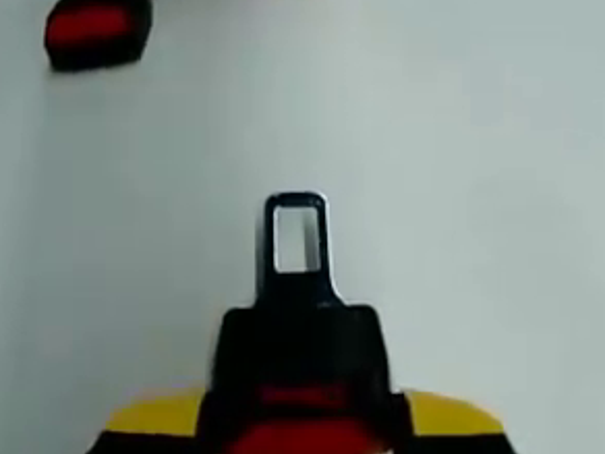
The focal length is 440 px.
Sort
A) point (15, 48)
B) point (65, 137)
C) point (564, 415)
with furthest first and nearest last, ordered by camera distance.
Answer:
point (15, 48) → point (65, 137) → point (564, 415)

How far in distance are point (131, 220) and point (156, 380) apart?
0.062 m

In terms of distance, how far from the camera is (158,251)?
15.5 cm

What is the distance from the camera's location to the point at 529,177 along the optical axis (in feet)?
0.564

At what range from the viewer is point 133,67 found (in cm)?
19.3

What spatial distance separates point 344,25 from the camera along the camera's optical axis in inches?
8.16

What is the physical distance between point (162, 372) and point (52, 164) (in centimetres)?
10.4

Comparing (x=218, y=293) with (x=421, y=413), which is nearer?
(x=421, y=413)

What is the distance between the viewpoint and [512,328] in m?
0.145

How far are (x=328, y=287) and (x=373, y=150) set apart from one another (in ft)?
0.208

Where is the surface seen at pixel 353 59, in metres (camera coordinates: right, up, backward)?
(0.025, 0.079, -0.197)

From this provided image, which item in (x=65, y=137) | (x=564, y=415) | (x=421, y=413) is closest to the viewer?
(x=421, y=413)

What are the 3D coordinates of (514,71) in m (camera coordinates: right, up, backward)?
(0.111, 0.079, -0.199)

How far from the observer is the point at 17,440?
0.399 ft

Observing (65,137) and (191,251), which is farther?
(65,137)

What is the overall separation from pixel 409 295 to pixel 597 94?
0.167 metres

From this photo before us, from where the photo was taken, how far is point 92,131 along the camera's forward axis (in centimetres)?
17.7

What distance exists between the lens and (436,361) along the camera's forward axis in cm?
14.1

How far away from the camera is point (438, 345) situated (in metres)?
0.143

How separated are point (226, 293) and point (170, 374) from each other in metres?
0.034

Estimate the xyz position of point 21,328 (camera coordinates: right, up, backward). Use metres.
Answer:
(-0.106, -0.040, -0.139)

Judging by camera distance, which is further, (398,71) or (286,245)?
(398,71)

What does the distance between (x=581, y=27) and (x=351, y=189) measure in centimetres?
20.7
